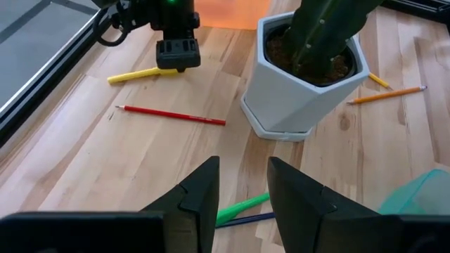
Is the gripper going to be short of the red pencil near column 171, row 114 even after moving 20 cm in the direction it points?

Yes.

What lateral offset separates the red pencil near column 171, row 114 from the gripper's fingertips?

Left 9.8 cm.

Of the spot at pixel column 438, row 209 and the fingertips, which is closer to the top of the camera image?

The fingertips.

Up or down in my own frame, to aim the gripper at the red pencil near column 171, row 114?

Down.

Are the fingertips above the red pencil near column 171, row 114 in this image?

No.

